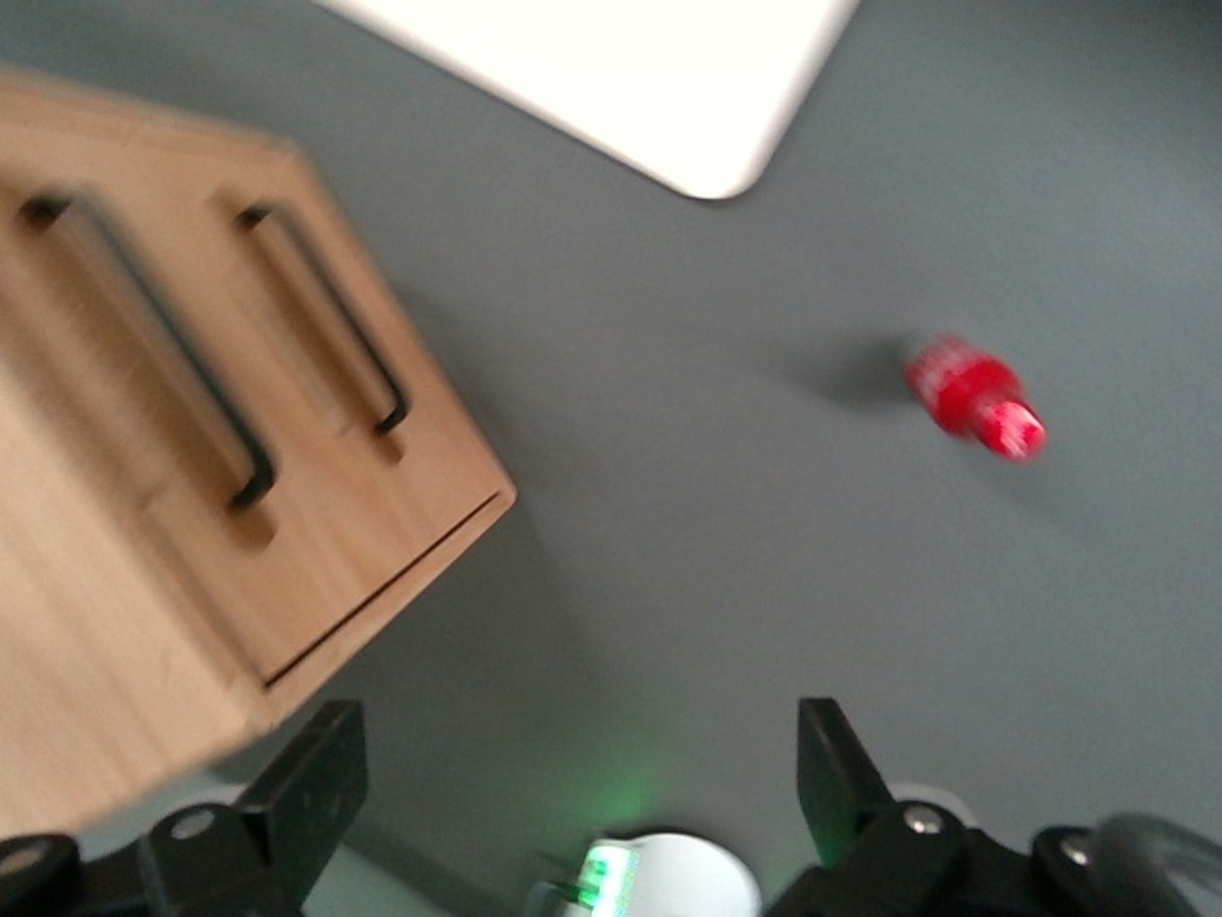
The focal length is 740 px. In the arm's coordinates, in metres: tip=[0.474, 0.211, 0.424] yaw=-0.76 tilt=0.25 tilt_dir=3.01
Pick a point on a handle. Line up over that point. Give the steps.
Handle: pixel (44, 209)
Where the gripper would land: (723, 373)
Offset right in the picture ≈ -0.295 m
Offset up in the picture ≈ 0.120 m
Picture right, in the arm's axes = (cos(yaw), sin(yaw)) = (cos(-0.76), sin(-0.76)) = (0.725, -0.689)
Picture up, in the arm's axes = (-sin(yaw), cos(yaw)) = (0.689, 0.725)
Move = offset right · picture right + offset up · picture up = -0.295 · (0.725, -0.689) + 0.120 · (0.689, 0.725) = (-0.131, 0.290) m
New position = tip + move = (0.474, 0.211) + (-0.131, 0.290) = (0.343, 0.501) m
Length of the move = √((-0.131)² + 0.290²) = 0.318 m
Lined up before moving (within 0.02 m)? 0.318 ≥ 0.02, so no
